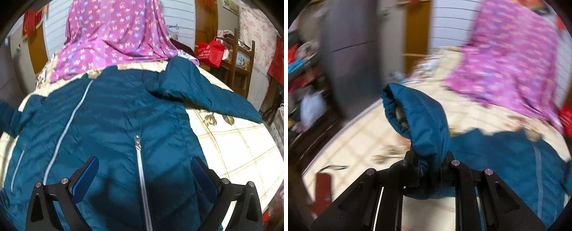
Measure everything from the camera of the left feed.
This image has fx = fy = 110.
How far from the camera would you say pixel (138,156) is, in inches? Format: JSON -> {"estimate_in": 6.5}
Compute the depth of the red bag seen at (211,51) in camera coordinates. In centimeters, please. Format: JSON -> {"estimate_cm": 71.7}
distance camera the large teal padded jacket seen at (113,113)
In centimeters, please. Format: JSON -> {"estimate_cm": 24.1}
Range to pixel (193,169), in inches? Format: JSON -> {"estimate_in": 3.8}
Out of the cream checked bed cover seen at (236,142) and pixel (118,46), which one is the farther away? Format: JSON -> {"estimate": "pixel (118,46)"}
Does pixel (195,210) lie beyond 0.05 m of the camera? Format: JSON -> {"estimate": true}
